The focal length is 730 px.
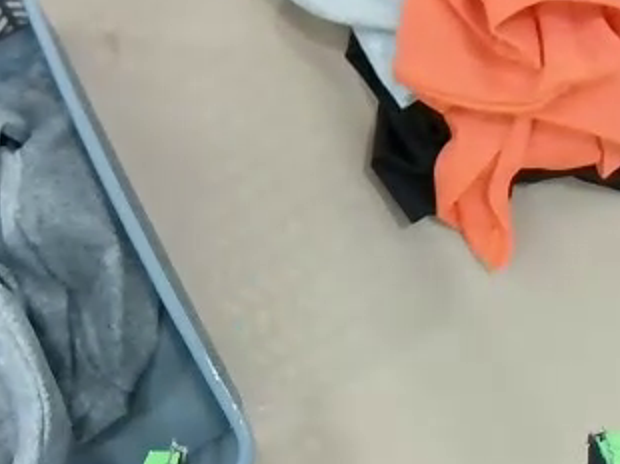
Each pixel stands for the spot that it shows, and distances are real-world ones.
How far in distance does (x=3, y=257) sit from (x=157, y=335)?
0.337ft

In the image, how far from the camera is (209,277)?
16.52 inches

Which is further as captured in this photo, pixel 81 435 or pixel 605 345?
pixel 605 345

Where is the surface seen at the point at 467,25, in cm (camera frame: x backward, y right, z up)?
(-35.3, 7.9, 10.6)

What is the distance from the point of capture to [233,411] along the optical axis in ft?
0.939

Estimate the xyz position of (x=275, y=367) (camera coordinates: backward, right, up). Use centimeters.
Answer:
(-41.5, -2.1, -7.8)

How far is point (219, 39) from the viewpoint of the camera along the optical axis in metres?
0.436

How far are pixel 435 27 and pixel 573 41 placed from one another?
0.071 meters

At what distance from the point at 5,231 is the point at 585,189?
339 millimetres

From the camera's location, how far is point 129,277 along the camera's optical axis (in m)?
0.379

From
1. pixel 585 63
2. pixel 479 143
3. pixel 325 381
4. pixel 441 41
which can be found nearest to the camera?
pixel 585 63

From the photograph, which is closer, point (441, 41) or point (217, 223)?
point (441, 41)

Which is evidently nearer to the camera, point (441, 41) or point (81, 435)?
point (441, 41)

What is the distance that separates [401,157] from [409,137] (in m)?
0.013

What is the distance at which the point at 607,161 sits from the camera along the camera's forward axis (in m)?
0.392

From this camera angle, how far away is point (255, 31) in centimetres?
43.7

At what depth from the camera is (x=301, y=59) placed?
0.436 metres

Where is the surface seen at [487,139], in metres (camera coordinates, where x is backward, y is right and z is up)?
(-0.381, 0.095, 0.050)

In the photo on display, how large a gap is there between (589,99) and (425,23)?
9.5 cm

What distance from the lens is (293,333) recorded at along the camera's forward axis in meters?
0.417

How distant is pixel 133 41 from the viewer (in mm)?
434

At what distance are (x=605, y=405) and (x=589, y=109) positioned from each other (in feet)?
0.615

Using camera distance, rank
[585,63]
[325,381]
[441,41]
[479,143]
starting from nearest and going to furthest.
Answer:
[585,63] → [441,41] → [479,143] → [325,381]
